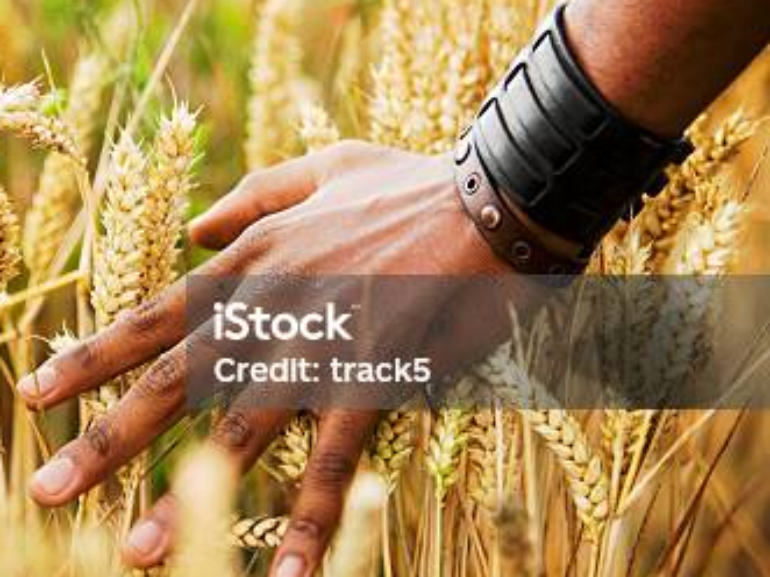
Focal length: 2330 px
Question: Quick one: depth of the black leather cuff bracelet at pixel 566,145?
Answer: 80.1 cm

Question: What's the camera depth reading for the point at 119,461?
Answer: 78.9 cm

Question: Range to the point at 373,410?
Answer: 79.5 cm

